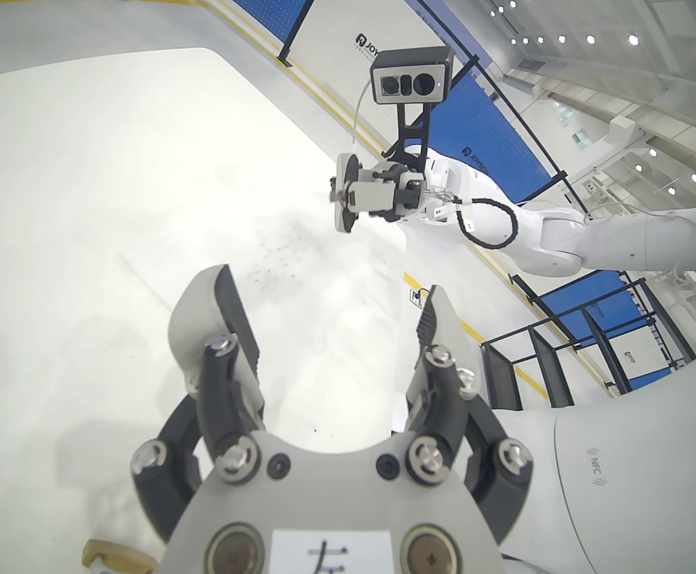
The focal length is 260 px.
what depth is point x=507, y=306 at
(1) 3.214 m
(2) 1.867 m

1

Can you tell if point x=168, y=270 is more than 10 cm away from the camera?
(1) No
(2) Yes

2

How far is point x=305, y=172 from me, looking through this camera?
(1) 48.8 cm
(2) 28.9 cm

1

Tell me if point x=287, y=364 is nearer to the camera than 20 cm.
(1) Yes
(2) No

2

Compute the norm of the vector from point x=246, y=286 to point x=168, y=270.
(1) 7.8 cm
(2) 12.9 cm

1

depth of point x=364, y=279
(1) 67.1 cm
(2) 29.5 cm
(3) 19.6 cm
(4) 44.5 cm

4

